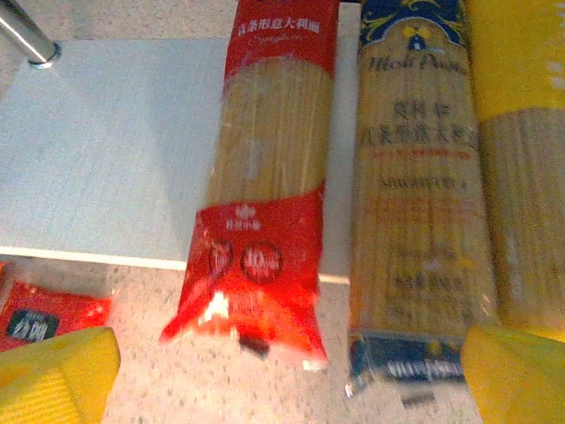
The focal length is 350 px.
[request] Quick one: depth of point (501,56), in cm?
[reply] 22.9cm or so.
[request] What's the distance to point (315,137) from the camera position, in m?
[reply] That's 0.217m.
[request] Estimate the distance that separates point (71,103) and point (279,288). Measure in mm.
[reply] Looks like 242mm.
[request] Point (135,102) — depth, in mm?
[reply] About 276mm from the camera.
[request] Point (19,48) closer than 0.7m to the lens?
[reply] Yes
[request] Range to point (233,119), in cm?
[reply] Roughly 22.6cm.
